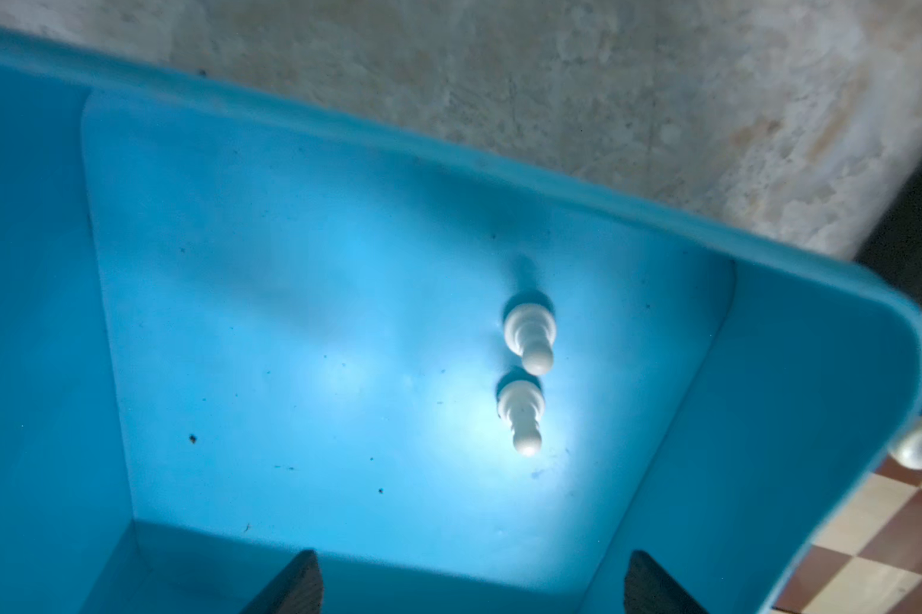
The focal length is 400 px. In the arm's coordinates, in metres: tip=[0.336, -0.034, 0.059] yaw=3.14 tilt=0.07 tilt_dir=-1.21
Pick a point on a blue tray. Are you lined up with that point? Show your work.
Blue tray: at (219, 284)
Spot straight below the gripper: (471, 437)
Error right in the image ≈ -0.074 m
Error up in the image ≈ 0.052 m
Image right, in the arm's axes = (cos(yaw), sin(yaw)) = (cos(3.14), sin(3.14)) = (-1.000, 0.002)
Image up, in the arm's axes = (-sin(yaw), cos(yaw)) = (-0.002, -1.000)
Move = error right × image right + error up × image up = -0.074 × (-1.000, 0.002) + 0.052 × (-0.002, -1.000) = (0.074, -0.052) m
Goal = tip + move = (0.336, -0.034) + (0.074, -0.052) = (0.410, -0.086) m
Distance to move = √(0.074² + (-0.052)²) = 0.090 m
Lined up (within 0.02 m)? 0.090 ≥ 0.02, so no
